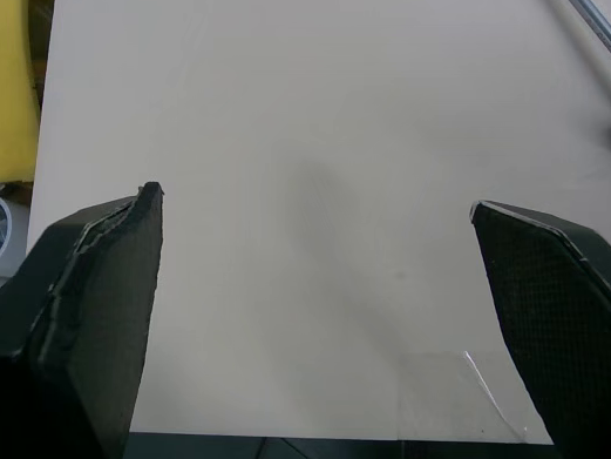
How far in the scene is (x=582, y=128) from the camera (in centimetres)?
16.1

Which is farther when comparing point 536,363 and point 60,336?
point 536,363

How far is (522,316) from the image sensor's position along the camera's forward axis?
0.082 metres

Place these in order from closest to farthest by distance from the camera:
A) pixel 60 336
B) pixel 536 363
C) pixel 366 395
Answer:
pixel 60 336 → pixel 536 363 → pixel 366 395

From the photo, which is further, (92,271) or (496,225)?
(496,225)

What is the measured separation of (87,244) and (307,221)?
101 mm

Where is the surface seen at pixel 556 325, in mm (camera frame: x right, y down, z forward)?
(39, 15, 72)

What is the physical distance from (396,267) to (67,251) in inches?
4.17

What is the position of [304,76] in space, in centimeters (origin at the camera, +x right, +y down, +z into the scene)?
(-0.1, -6.0, 17.9)

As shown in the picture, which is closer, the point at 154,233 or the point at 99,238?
the point at 99,238

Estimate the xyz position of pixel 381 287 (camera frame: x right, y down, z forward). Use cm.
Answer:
(2.4, 1.8, 14.8)

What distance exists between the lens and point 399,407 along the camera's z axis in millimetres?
144

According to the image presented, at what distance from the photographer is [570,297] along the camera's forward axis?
0.069 meters

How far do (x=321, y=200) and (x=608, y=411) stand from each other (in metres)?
0.110

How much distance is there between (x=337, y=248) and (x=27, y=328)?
0.364ft

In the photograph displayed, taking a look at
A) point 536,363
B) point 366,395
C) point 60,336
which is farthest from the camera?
point 366,395

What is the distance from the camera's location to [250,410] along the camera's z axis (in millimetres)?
151

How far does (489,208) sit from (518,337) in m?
0.027

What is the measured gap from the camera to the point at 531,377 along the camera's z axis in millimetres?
80

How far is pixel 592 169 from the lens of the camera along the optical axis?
15.8cm

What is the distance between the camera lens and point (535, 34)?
0.171 meters

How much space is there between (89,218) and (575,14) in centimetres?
18.2

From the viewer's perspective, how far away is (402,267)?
14.7cm
